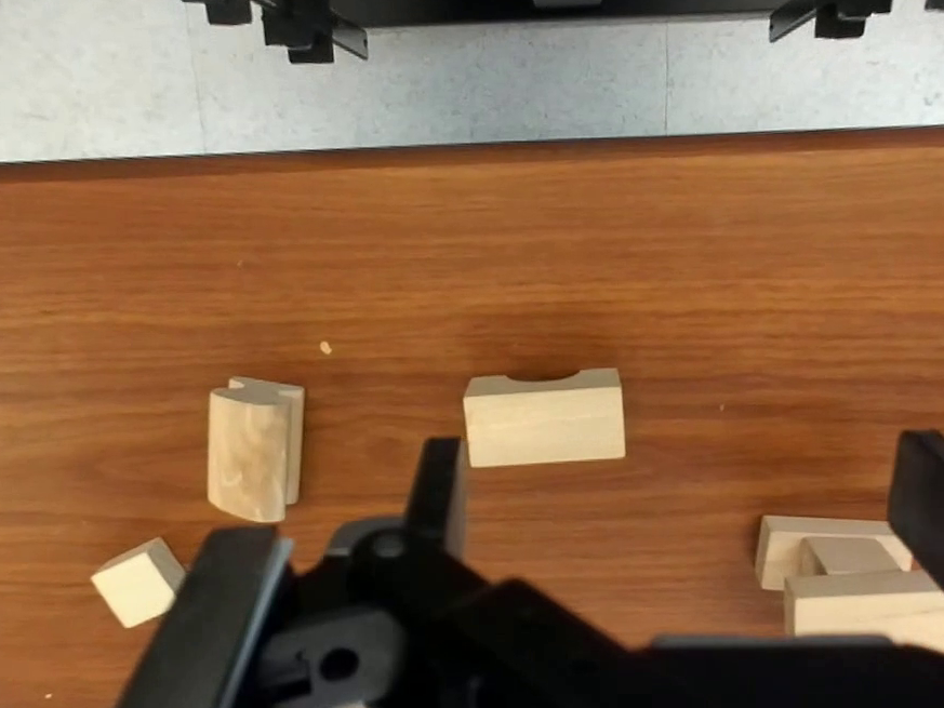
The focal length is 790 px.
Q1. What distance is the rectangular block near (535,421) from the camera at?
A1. Estimated at 30.2 cm.

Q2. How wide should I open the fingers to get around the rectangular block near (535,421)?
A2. About 3.2 cm across.

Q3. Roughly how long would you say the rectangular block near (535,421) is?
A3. I'd put the rectangular block near (535,421) at 6.0 cm.

